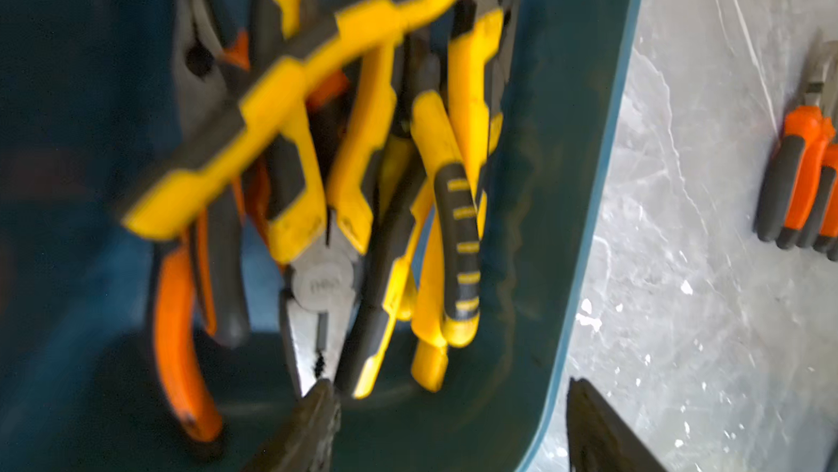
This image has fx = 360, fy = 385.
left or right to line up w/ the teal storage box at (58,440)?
left
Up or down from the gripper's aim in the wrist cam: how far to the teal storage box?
down 0.018 m
